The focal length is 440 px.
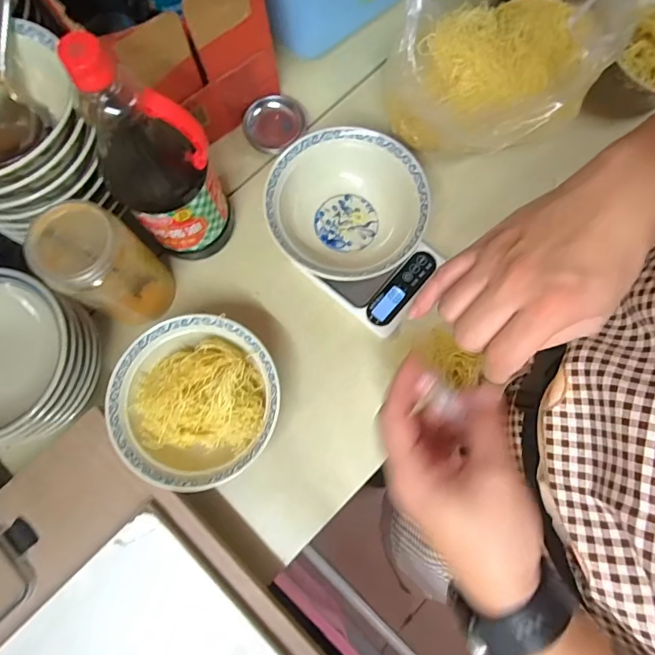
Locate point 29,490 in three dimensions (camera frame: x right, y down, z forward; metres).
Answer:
(-0.314, 0.172, 0.466)

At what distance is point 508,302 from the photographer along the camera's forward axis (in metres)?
0.252

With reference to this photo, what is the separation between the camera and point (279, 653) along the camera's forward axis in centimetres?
43.6

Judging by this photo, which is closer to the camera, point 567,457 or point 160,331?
point 567,457

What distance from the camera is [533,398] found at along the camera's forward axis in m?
0.351

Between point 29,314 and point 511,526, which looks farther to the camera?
point 29,314

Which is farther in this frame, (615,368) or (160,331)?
(160,331)

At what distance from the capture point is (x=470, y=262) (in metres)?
0.276

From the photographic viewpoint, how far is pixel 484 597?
24.6cm

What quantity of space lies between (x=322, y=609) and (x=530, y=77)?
1.225m

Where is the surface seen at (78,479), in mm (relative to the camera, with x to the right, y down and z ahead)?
(-267, 162, 473)

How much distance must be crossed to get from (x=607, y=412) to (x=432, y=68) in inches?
18.67

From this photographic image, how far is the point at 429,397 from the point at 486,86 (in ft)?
1.335

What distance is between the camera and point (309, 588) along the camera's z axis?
1.162 meters

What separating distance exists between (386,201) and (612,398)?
1.161ft

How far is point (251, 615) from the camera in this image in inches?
17.40

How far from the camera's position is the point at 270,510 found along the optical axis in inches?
20.97

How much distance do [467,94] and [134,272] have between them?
435 mm

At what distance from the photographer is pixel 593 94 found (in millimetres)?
626

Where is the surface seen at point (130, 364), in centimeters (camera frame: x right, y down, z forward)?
(-22.2, 4.2, 49.7)

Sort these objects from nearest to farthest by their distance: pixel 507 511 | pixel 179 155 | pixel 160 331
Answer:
1. pixel 507 511
2. pixel 179 155
3. pixel 160 331

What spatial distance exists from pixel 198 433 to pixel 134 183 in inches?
10.81

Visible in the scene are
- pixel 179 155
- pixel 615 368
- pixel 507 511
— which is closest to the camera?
pixel 507 511
